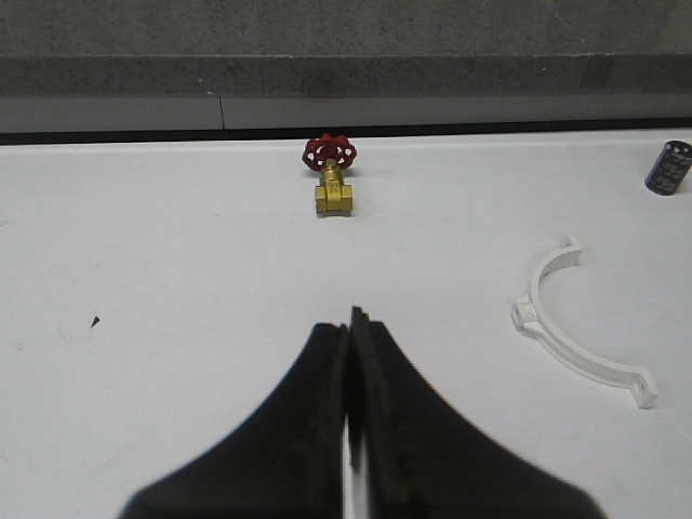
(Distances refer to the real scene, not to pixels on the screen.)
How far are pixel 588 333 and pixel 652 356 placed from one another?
45mm

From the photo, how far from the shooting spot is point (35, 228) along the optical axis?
46.4 cm

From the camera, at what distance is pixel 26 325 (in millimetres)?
392

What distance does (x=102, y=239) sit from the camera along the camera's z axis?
457 millimetres

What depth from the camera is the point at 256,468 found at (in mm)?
64

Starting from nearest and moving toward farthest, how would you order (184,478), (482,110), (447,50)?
(184,478) → (447,50) → (482,110)

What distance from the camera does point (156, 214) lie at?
0.482 m

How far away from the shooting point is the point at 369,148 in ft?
1.844

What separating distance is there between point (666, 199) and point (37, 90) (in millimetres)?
610

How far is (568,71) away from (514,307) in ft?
0.873

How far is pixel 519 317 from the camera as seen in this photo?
398mm

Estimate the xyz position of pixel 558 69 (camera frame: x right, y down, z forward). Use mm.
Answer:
(209, -164, 528)

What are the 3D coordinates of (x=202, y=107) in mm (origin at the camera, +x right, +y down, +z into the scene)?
(-150, -133, 553)

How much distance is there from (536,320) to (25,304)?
385 mm

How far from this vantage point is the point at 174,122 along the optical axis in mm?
563

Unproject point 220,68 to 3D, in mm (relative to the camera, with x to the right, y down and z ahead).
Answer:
(-120, -158, 505)

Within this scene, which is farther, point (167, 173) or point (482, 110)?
point (482, 110)

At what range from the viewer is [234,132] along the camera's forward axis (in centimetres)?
57.7

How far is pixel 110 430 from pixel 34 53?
34.8cm

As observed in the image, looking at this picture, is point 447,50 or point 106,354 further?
point 447,50

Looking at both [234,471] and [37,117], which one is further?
[37,117]

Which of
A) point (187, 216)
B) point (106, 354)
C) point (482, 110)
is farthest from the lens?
point (482, 110)

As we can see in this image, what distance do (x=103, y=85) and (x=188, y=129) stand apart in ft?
0.303
